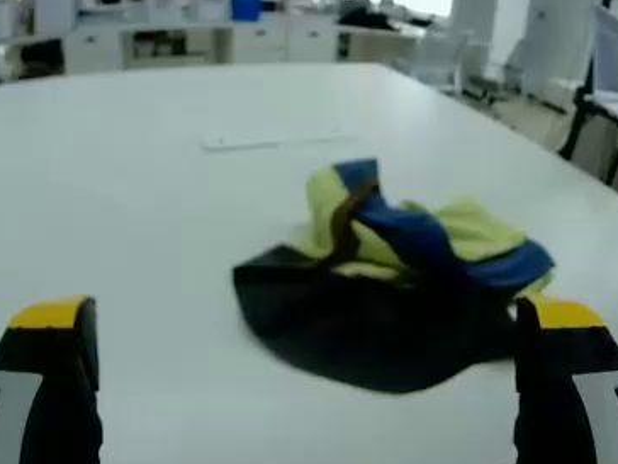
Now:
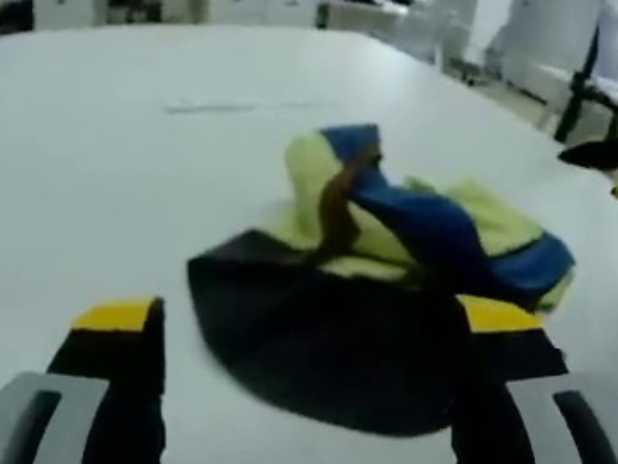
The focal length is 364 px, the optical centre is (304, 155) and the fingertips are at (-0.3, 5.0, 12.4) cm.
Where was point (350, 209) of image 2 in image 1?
[353, 226]
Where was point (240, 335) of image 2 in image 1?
[274, 320]
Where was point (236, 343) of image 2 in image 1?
[271, 327]
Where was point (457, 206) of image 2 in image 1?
[437, 223]
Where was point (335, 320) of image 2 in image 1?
[342, 307]
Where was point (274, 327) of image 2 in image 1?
[297, 312]
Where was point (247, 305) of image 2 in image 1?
[277, 298]
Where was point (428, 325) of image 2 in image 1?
[420, 312]
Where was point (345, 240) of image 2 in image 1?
[350, 249]
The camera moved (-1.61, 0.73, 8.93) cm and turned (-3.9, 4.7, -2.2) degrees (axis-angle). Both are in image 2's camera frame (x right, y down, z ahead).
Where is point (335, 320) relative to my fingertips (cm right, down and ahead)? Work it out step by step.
Same point in image 1: (342, 307)
Lens distortion: large, but it has little effect on this depth
Without the rotation = (342, 307) rotated by (3.9, -4.7, 2.2) degrees = (306, 279)
Shift in y = 279 - 320 = -41 px
Pixels from centre = 279 - 155 = 124 px
Depth = (focal length * move down - pixels from centre * move ahead) / shift = (364 * 0.73 - 124 * 8.93) / (-41) = (265.72 - 1107.32) / (-41) = -841.6 / (-41) = 20.5 cm
Right of the camera ~ 1.9 cm
Down from the camera ~ 10.1 cm
From the fingertips = (right, down, depth) - fingertips = (1.9, 10.1, 20.5) - (-0.3, 5.0, 12.4) = (2.2, 5.1, 8.1) cm
Would the fingertips close on that exact spot? no
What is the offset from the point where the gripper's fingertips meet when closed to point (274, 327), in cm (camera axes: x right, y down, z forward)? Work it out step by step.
Same point in image 1: (297, 312)
Lens distortion: large, but it has little effect on this depth
Without the rotation = (297, 312) rotated by (3.9, -4.7, 2.2) degrees = (262, 283)
Shift in y = 283 - 327 = -44 px
Pixels from centre = 283 - 155 = 128 px
Depth = (focal length * move down - pixels from centre * move ahead) / shift = (364 * 0.73 - 128 * 8.93) / (-44) = (265.72 - 1143.04) / (-44) = -877.32 / (-44) = 19.9 cm
Right of the camera ~ -1.8 cm
Down from the camera ~ 10.2 cm
From the fingertips = (right, down, depth) - fingertips = (-1.8, 10.2, 19.9) - (-0.3, 5.0, 12.4) = (-1.5, 5.2, 7.5) cm
Would the fingertips close on that exact spot? no
